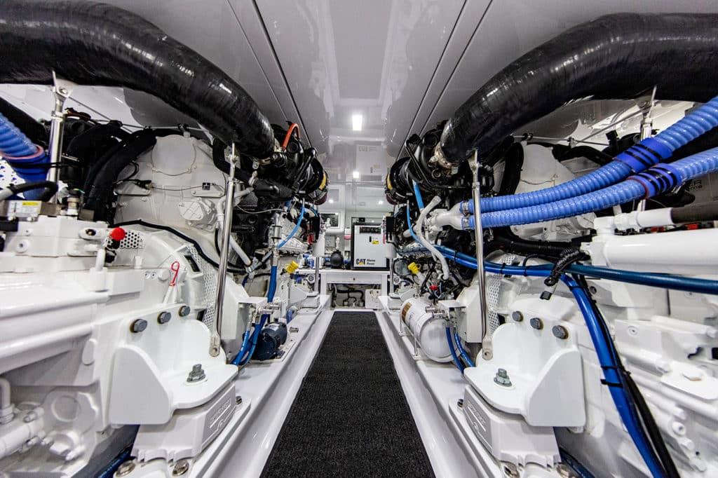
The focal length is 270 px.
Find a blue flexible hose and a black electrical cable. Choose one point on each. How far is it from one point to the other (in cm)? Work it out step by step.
Blue flexible hose: at (258, 327), depth ~ 147.2 cm
Black electrical cable: at (633, 392), depth ~ 74.2 cm
Gap across the image ~ 131.4 cm
Depth gap = 147.2 - 74.2 = 73.0 cm
Straight-line distance = sqrt(gap across the image**2 + depth gap**2) = sqrt(131.4**2 + 73.0**2) = 150.3 cm
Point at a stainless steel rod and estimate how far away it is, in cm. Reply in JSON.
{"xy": [224, 251], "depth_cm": 119.2}
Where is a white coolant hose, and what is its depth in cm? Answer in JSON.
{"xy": [426, 241], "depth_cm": 164.1}
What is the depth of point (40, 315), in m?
0.703
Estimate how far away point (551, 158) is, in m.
1.414
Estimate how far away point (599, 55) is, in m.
0.939
